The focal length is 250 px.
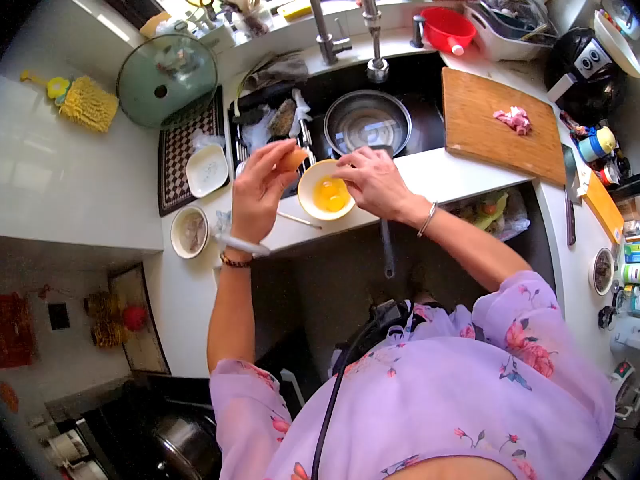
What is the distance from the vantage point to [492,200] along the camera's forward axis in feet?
1.885

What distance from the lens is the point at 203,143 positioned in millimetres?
629

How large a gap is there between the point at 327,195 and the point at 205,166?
390 millimetres

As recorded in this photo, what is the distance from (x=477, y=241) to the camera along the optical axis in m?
0.288

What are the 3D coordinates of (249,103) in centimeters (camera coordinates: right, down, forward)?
(-23.2, -44.3, 69.0)

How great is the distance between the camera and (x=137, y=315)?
0.692 meters

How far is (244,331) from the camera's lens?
0.323 meters

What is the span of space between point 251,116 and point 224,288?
0.600 m

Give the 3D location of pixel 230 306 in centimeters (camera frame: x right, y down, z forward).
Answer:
(-12.5, 9.1, 31.9)

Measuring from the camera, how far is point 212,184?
661 mm

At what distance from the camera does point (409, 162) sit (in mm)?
531

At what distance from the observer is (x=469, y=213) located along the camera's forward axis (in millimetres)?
599

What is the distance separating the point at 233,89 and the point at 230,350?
0.781m

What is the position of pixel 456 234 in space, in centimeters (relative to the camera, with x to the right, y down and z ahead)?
(18.6, -0.8, 29.9)

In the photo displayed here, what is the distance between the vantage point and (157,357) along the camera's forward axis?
66.3cm

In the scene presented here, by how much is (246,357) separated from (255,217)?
0.209 m
